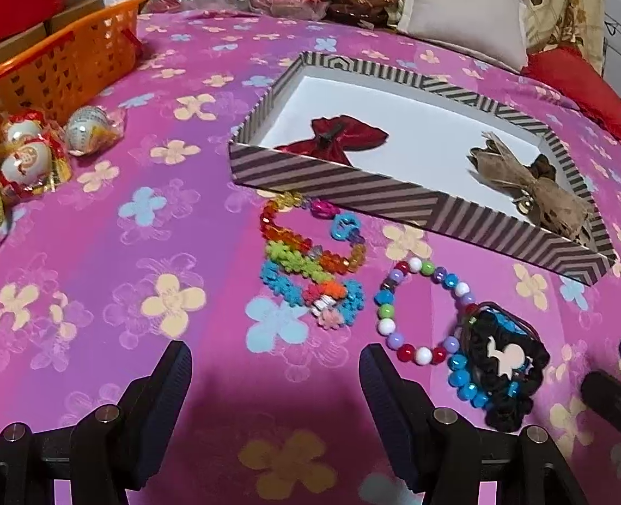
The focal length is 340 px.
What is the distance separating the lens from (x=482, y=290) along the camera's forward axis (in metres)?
0.21

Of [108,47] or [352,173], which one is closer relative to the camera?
[352,173]

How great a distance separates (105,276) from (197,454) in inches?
5.00

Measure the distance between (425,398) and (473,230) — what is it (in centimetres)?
17.0

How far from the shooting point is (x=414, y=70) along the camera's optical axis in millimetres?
466

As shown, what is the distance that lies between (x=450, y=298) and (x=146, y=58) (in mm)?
546

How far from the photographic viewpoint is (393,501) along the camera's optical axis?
0.413 feet

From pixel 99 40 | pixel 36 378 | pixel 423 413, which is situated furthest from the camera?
pixel 99 40

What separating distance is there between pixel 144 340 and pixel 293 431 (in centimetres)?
9.5

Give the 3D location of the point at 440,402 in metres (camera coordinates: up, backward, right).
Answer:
(-0.079, -0.160, 0.073)

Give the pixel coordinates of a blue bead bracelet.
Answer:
[469, 385]

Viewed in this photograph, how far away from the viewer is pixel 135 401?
73mm

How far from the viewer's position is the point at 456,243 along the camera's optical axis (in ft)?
0.77

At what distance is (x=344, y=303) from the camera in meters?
0.19

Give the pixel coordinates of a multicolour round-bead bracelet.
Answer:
(420,311)

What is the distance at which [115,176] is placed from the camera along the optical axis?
24.8 cm

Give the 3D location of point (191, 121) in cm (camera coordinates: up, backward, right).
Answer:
(13.2, -30.3, -11.6)

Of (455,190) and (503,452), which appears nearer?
(503,452)

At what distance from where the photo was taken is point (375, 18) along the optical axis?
0.75 m
